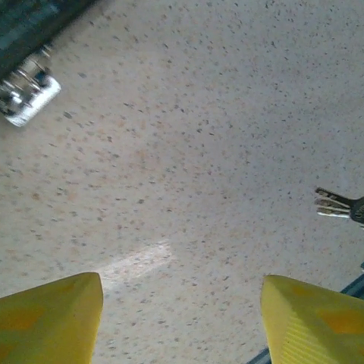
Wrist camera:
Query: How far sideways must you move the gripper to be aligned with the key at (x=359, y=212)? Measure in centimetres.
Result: Close to 7.4 centimetres right.
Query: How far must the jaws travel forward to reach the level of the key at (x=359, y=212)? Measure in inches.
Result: 1.4 inches along the approach axis.
